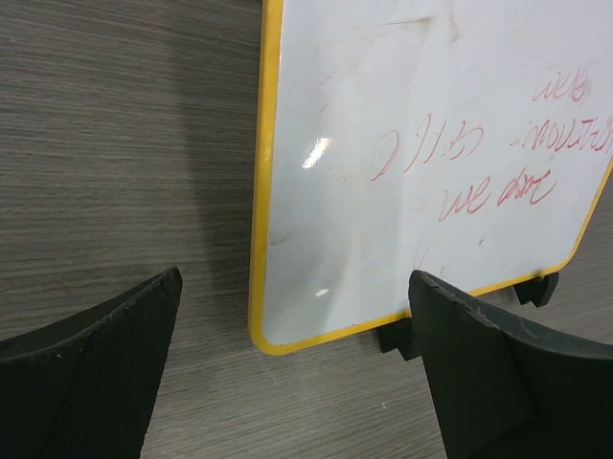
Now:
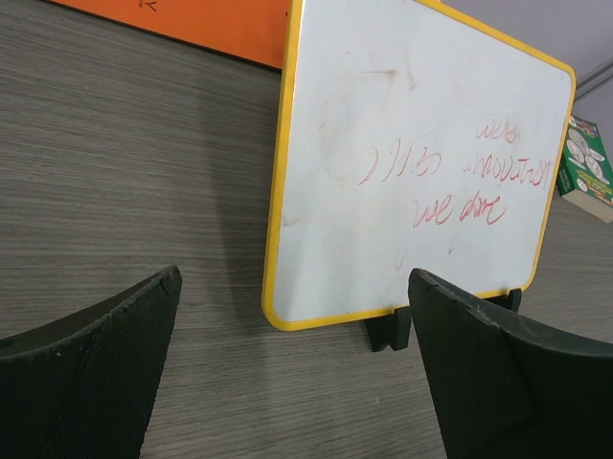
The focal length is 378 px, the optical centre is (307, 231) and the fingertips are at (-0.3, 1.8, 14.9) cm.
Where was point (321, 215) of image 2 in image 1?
[321, 224]
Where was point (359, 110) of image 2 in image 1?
[376, 81]
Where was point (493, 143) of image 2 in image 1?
[554, 105]
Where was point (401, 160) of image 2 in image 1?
[430, 142]
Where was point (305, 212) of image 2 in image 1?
[299, 224]
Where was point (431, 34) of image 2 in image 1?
out of view
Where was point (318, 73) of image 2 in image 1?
[317, 33]
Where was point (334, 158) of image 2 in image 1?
[340, 151]
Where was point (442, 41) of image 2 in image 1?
out of view
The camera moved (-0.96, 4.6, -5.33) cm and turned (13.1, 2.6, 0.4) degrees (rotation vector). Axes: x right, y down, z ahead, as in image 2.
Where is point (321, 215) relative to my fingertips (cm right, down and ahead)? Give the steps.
Same point in image 1: (321, 224)
Lens distortion: small
With the camera's turn undone = (321, 224) rotated by (-13.1, -2.6, -0.4) degrees = (304, 312)
Shift in y = 312 - 215 = 97 px
Pixels from centre = 312 - 231 = 81 px
Depth = (focal length × move down - pixels from centre × move ahead) / shift = (378 × 4.6 - 81 × (-5.33)) / 97 = (1738.8 - (-431.73)) / 97 = 2170.53 / 97 = 22.4 cm
Right of the camera = (x - centre x) × depth / focal length = (321 - 307) × 22.4 / 378 = 0.8 cm
Down from the camera = (y - centre y) × depth / focal length = (215 - 231) × 22.4 / 378 = -0.9 cm
From the fingertips = (right, down, depth) - fingertips = (0.8, -0.9, 22.4) - (-0.3, 1.8, 14.9) = (1.1, -2.7, 7.5) cm
Between the fingers? no
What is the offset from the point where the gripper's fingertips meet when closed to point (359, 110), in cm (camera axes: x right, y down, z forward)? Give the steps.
Same point in image 1: (376, 81)
Lens distortion: small
With the camera's turn undone = (376, 81) rotated by (-13.1, -2.6, -0.4) degrees = (354, 175)
Shift in y = 175 - 110 = 65 px
Pixels from centre = 175 - 231 = -56 px
Depth = (focal length × move down - pixels from centre × move ahead) / shift = (378 × 4.6 - (-56) × (-5.33)) / 65 = (1738.8 - 298.48) / 65 = 1440.32 / 65 = 22.2 cm
Right of the camera = (x - centre x) × depth / focal length = (359 - 307) × 22.2 / 378 = 3.1 cm
Down from the camera = (y - centre y) × depth / focal length = (110 - 231) × 22.2 / 378 = -7.1 cm
From the fingertips = (right, down, depth) - fingertips = (3.1, -7.1, 22.2) - (-0.3, 1.8, 14.9) = (3.4, -8.9, 7.3) cm
Between the fingers? no
